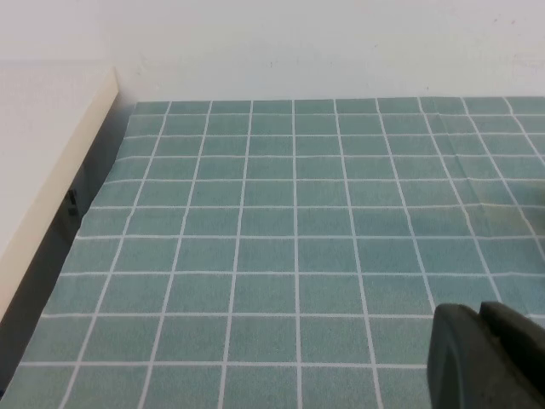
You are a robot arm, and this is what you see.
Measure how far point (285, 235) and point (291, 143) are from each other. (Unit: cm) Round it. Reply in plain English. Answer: Straight line: 15 centimeters.
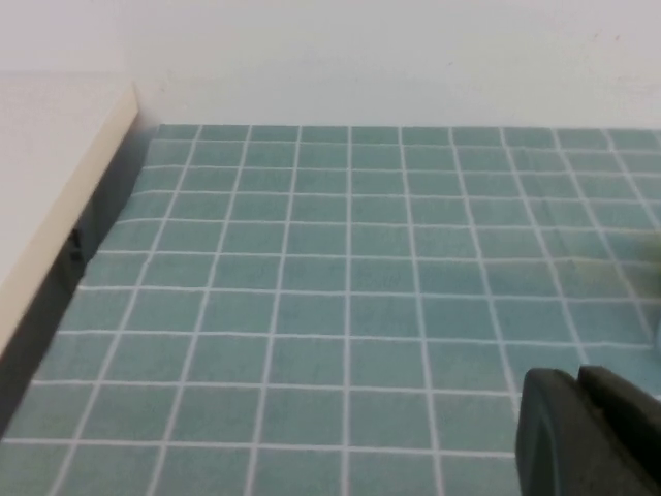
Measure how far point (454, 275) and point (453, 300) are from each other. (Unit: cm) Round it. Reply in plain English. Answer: Straight line: 3 centimeters.
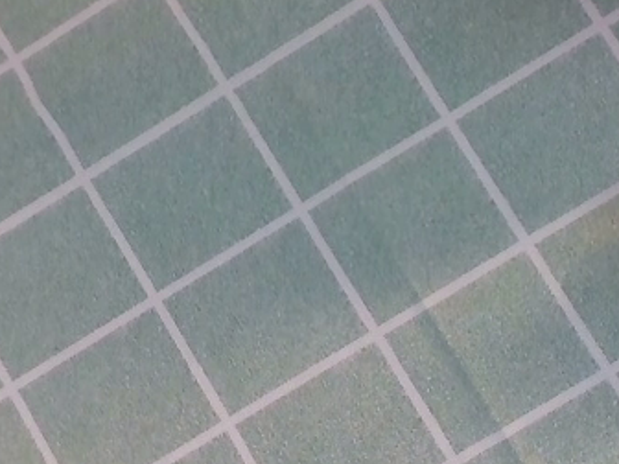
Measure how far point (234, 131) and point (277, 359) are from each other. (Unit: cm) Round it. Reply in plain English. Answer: Straight line: 7 centimeters.
